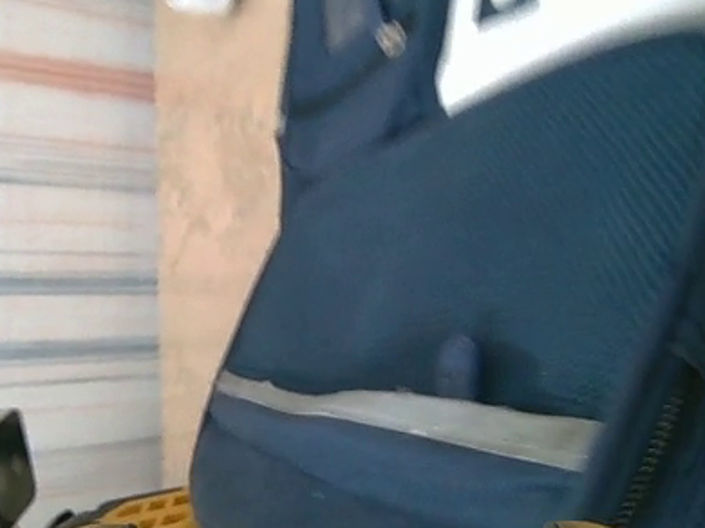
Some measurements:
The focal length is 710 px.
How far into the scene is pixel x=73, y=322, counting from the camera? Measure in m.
Roughly 0.752 m from the viewpoint.
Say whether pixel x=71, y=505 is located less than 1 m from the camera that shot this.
Yep.
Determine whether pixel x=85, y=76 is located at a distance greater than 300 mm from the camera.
Yep.
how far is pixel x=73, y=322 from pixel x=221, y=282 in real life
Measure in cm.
It's about 23.0 cm.
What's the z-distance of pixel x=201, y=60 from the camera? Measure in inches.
I'd say 26.1 in.
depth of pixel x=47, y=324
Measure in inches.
Approximately 29.0 in.
